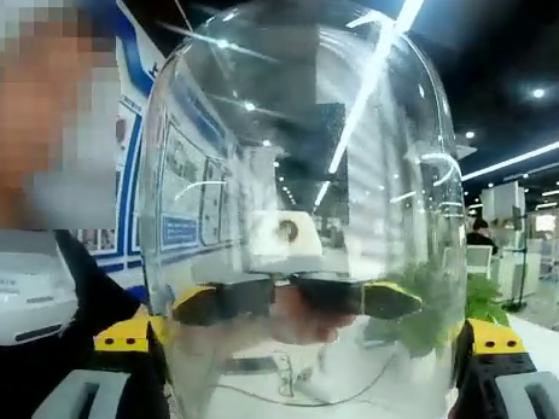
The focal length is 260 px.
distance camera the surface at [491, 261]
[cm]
I'd say 286 cm.
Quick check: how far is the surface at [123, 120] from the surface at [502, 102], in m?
Roughly 3.84 m in a straight line.
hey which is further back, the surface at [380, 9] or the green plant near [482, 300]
The surface at [380, 9], by depth.
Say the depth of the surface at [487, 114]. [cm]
The camera is 227 cm from the surface at [487, 114].
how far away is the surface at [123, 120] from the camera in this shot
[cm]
Close to 159 cm.
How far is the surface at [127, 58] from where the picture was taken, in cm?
I'd say 145 cm.
